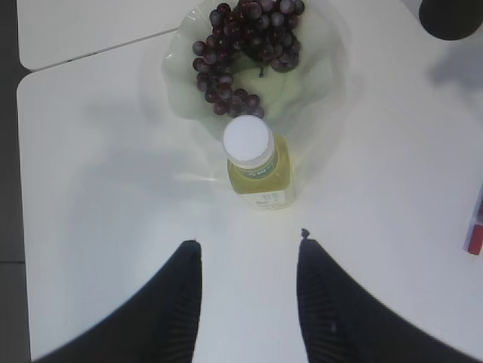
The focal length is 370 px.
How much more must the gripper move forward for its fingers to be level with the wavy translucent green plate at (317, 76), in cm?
38.1 centimetres

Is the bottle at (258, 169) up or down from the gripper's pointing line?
down

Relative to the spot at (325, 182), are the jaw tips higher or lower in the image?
lower

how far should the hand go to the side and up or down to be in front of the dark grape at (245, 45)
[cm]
0.0 centimetres left / 4.9 centimetres up

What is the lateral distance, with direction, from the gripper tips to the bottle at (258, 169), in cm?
1.0 centimetres right

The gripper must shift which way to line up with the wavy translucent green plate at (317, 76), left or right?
right

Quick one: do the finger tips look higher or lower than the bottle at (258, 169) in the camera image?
lower

